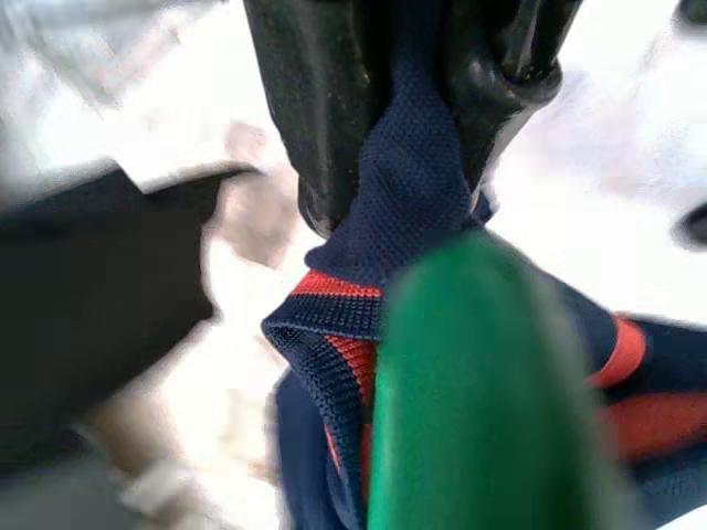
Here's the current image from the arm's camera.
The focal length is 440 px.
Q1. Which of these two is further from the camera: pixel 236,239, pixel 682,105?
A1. Pixel 236,239.

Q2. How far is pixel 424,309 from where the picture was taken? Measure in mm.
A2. 77 mm.

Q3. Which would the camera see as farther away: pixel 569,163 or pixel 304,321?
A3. Pixel 569,163.

